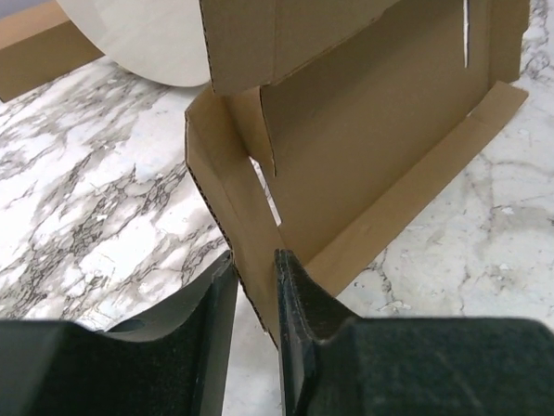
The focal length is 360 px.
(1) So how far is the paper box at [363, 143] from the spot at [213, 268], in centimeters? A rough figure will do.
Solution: About 13 centimeters.
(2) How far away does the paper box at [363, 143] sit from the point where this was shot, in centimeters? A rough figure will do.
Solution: About 21 centimeters.
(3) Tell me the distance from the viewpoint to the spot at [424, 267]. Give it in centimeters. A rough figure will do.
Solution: About 22 centimeters.
